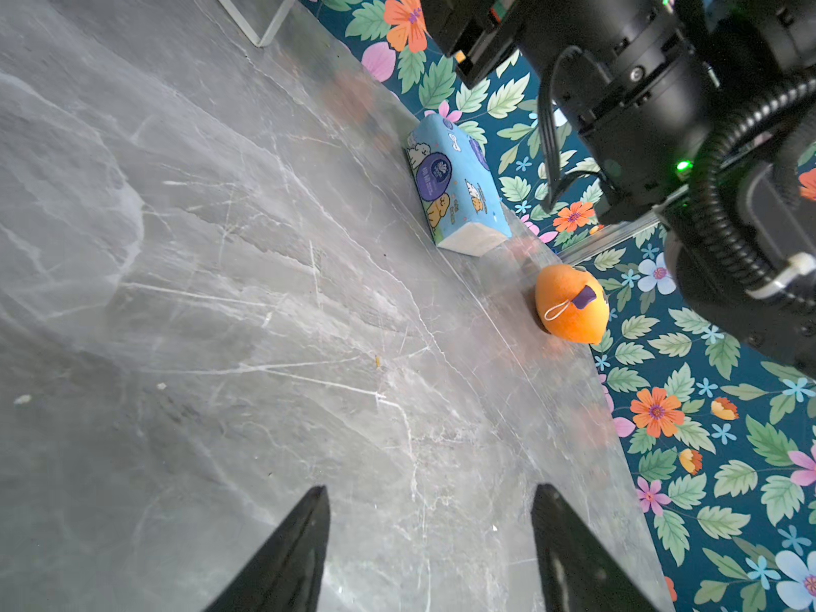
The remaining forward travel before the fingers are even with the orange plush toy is 36 centimetres.
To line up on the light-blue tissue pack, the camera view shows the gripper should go up.
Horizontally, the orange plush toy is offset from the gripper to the right.
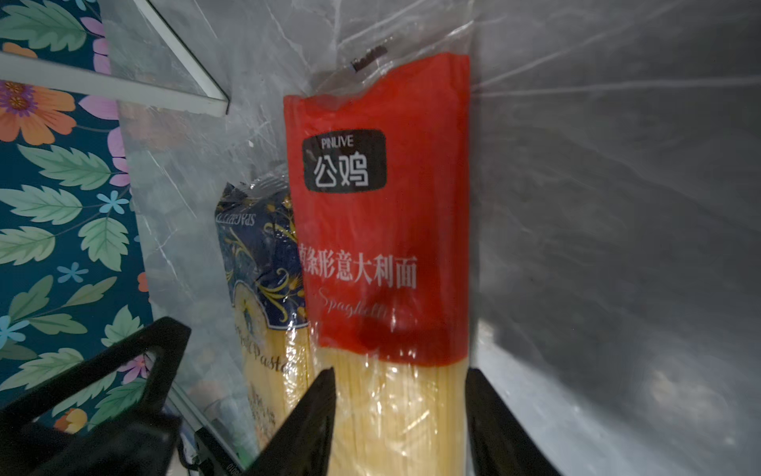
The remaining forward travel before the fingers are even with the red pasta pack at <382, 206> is 3 centimetres.
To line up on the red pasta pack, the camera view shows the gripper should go up.
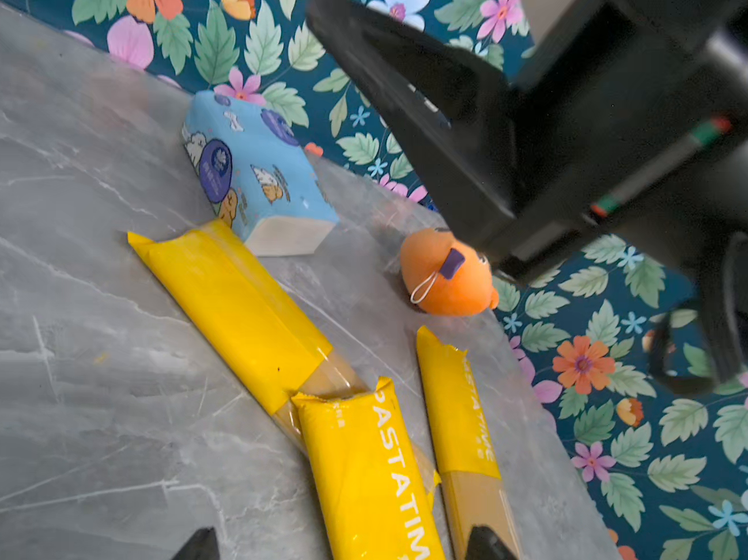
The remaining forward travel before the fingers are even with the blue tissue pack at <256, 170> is 29 centimetres.
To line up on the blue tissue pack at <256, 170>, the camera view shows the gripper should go up.
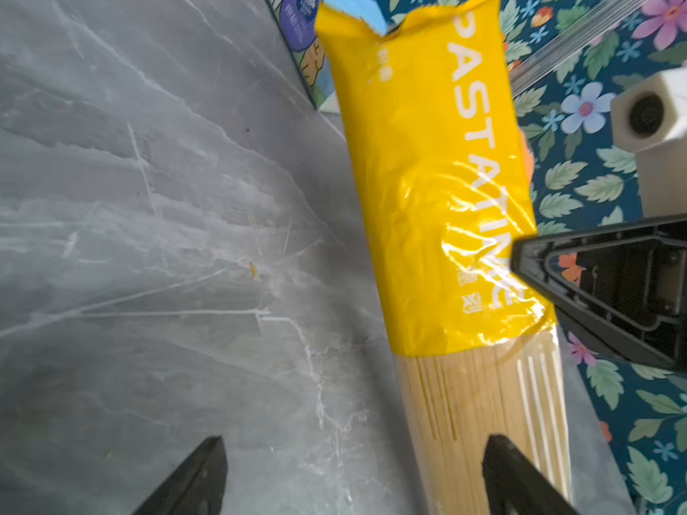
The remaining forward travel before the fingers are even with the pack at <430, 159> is 10 centimetres.
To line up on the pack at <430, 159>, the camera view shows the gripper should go up.
